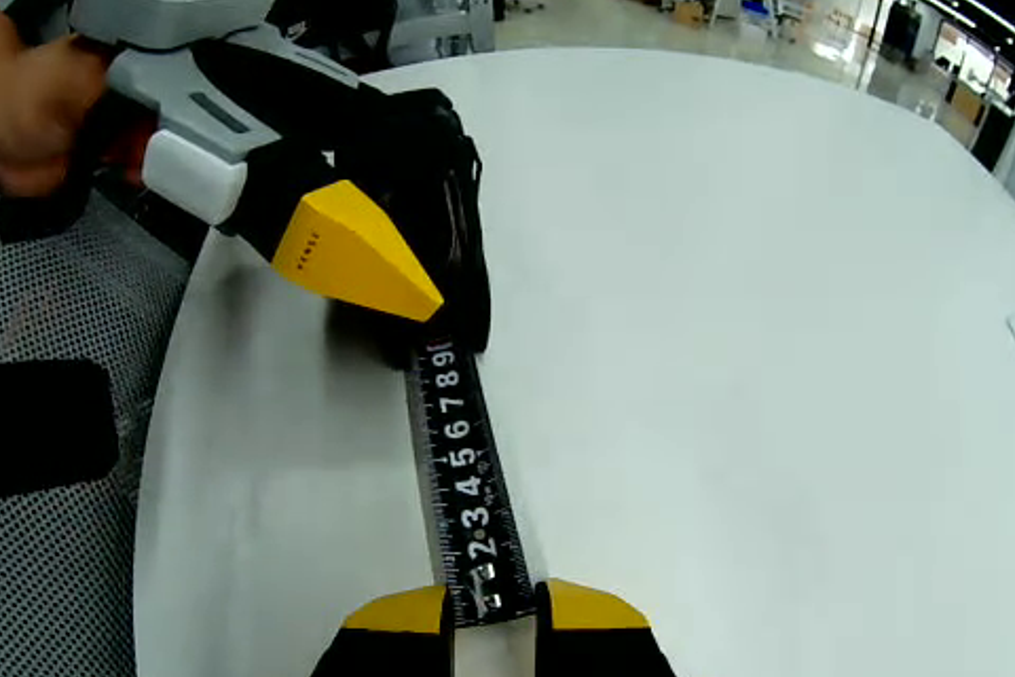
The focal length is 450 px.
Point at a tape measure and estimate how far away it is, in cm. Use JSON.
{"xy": [487, 580], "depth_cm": 10.7}
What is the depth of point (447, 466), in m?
0.128
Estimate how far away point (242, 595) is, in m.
0.122
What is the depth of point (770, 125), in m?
0.284
